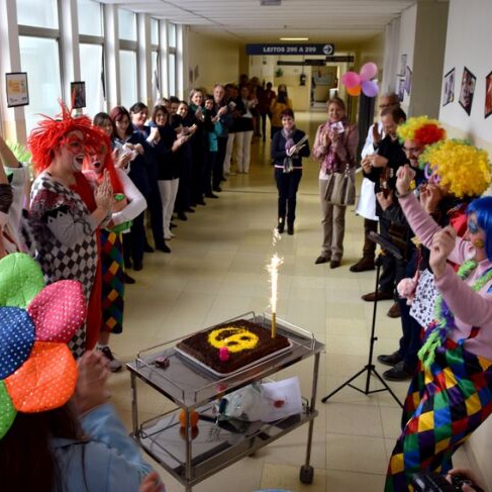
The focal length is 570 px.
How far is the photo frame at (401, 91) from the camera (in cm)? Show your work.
Endpoints: (402, 77), (400, 102)
Physical size ~ 35.7 cm
Size in the image = sqrt((402 - 400)**2 + (102 - 77)**2) = 25 px
Depth = focal length * physical size / size in the image = 570 * 35.7 / 25 = 814.0 cm
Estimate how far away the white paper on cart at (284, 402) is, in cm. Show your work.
Endpoints: (278, 380), (286, 417)
Physical size ~ 19.7 cm
Size in the image = sqrt((286 - 278)**2 + (417 - 380)**2) = 38 px
Depth = focal length * physical size / size in the image = 570 * 19.7 / 38 = 295.5 cm
